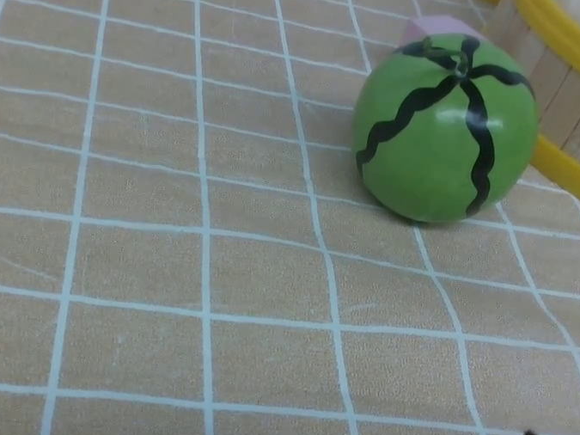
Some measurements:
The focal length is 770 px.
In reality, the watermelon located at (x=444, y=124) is 72 millimetres wide.
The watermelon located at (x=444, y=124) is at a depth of 291 millimetres.
